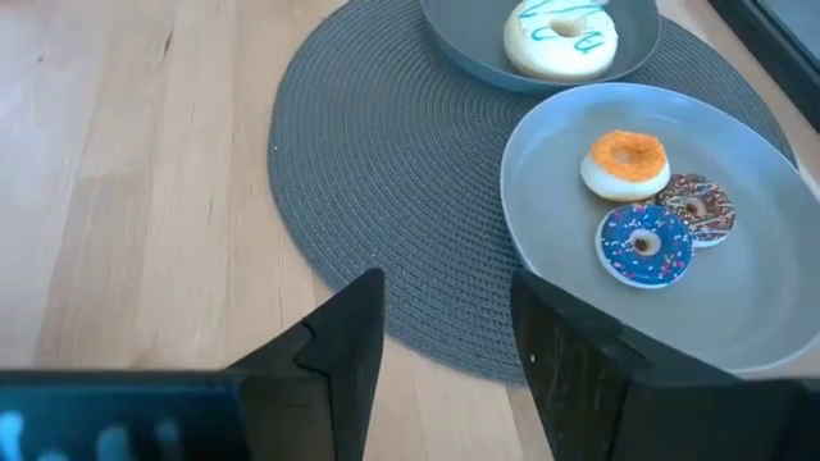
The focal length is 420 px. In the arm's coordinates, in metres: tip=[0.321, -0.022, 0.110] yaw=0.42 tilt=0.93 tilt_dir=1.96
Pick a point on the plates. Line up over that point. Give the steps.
Plates: at (718, 295)
Where the gripper would land: (420, 391)
Gap right in the picture ≈ 0.170 m
Gap up in the picture ≈ 0.051 m
Picture right, in the arm's axes = (cos(yaw), sin(yaw)) = (cos(0.42), sin(0.42)) = (0.913, 0.408)
Picture up, in the arm's axes = (-sin(yaw), cos(yaw)) = (-0.408, 0.913)
Move = gap right * picture right + gap up * picture up = 0.170 * (0.913, 0.408) + 0.051 * (-0.408, 0.913) = (0.134, 0.116) m
Goal = tip + move = (0.321, -0.022) + (0.134, 0.116) = (0.455, 0.094) m
Length of the move = sqrt(0.134^2 + 0.116^2) = 0.177 m
Lined up before the move (within 0.02 m)? 0.177 >= 0.02, so no
